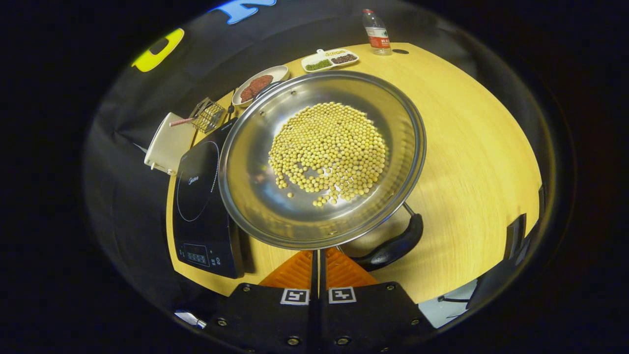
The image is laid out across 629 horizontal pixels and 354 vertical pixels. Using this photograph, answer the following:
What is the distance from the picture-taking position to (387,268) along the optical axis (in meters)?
0.161

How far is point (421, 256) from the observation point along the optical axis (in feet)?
0.489

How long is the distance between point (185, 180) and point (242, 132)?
233 millimetres

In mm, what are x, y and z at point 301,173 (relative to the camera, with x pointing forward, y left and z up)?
(214, 19, 12)

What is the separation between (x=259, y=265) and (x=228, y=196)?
146mm

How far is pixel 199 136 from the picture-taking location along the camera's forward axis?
1.445ft

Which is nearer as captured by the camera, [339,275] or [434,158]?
[339,275]

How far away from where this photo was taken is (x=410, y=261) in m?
0.154

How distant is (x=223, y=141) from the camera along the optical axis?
277 millimetres

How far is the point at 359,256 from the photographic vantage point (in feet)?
0.589

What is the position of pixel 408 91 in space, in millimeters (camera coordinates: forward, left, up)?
(233, -191, 208)

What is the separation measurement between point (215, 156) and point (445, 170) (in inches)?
15.92

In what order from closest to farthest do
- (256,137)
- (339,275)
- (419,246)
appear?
1. (339,275)
2. (419,246)
3. (256,137)

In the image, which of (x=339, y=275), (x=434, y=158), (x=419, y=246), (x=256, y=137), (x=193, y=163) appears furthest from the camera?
(x=193, y=163)

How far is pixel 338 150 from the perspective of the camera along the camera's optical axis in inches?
8.04

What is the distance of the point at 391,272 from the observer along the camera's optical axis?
0.158 m

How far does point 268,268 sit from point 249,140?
241mm

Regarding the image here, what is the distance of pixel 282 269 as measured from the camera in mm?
95

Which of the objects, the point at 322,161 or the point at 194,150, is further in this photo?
the point at 194,150

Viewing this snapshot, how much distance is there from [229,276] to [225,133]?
31.0cm

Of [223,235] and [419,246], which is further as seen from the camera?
[223,235]

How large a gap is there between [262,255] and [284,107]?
11.21 inches

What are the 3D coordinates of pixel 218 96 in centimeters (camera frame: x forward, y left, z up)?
(50.9, 43.1, 43.0)
